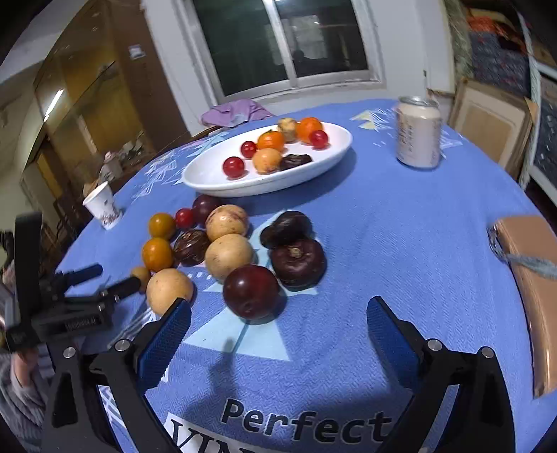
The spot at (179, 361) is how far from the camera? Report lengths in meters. 0.134
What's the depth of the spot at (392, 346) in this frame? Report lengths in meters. 0.075
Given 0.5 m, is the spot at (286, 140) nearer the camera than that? Yes.
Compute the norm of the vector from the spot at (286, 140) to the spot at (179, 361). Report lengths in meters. 0.364
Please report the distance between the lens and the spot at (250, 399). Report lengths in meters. 0.105
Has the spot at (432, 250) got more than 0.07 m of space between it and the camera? Yes.
